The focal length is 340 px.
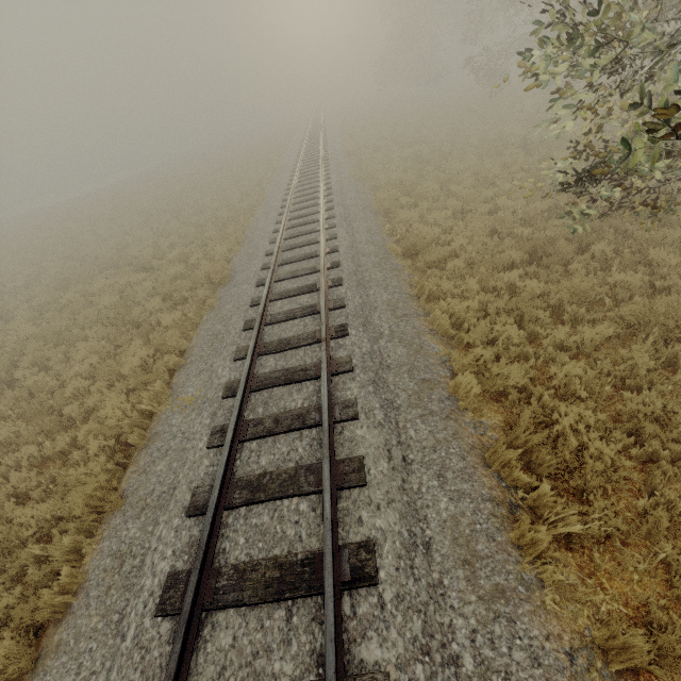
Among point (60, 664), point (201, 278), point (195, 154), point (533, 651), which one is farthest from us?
point (195, 154)

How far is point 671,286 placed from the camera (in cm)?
664

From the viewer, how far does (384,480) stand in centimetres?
440

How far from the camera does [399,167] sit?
18188 millimetres

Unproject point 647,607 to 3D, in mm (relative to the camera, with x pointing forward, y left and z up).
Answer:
(3318, -2992, -2598)

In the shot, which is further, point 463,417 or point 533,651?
point 463,417

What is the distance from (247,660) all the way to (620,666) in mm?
3378

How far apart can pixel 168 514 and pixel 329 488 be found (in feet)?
7.94

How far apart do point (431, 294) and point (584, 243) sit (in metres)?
3.69

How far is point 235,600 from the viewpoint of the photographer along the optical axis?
3.66m

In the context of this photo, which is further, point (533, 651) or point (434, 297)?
point (434, 297)

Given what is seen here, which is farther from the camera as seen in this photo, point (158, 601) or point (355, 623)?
point (158, 601)

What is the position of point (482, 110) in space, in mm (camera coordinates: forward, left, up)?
(24172, -10084, 16354)

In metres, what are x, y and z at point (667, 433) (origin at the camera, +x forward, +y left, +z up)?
(4.36, -4.19, -1.19)

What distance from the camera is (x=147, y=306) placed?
431 inches

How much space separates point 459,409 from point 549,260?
4.99m

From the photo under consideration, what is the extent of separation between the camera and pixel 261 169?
1038 inches

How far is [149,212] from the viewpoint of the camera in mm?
23531

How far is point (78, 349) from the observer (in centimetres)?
1052

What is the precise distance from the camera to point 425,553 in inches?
148

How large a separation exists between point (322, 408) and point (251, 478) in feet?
4.63

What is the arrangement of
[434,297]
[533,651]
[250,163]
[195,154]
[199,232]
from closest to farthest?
[533,651] → [434,297] → [199,232] → [250,163] → [195,154]
